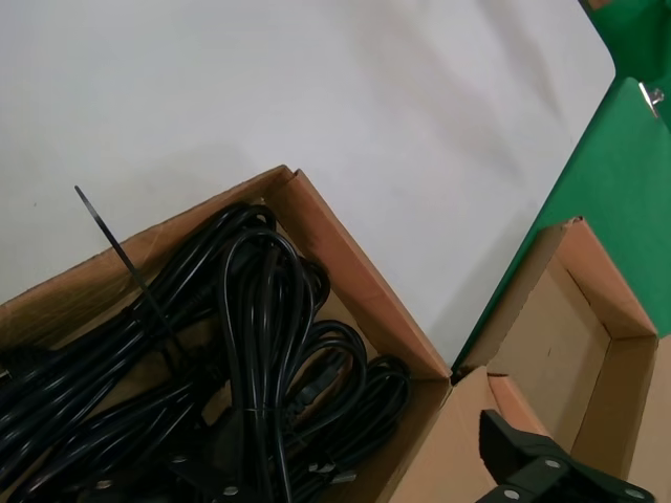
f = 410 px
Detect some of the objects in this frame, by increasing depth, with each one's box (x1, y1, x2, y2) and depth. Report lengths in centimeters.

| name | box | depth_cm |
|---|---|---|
| brown cardboard box | [0, 167, 450, 502] | 19.4 |
| black cable tie | [74, 185, 176, 337] | 19.8 |
| black power cable | [0, 203, 410, 503] | 22.3 |
| brown cardboard box | [464, 219, 671, 502] | 48.4 |

